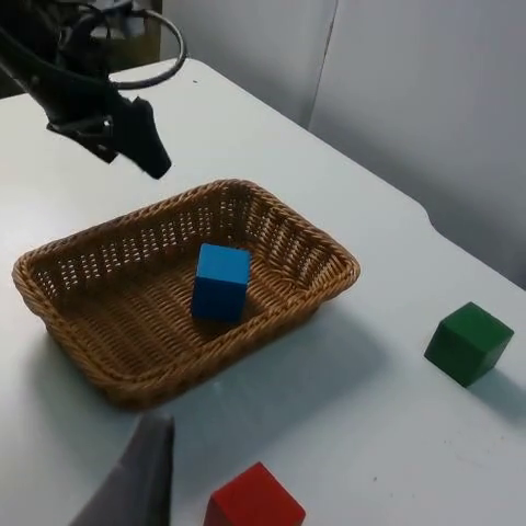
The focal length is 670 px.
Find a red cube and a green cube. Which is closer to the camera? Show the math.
Red cube: pixel (254, 499), depth ≈ 46.4 cm
Green cube: pixel (468, 343), depth ≈ 61.0 cm
Depths: 46.4 < 61.0
Closer: red cube
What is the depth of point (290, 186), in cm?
86.2
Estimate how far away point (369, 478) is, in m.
0.550
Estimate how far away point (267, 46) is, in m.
1.062
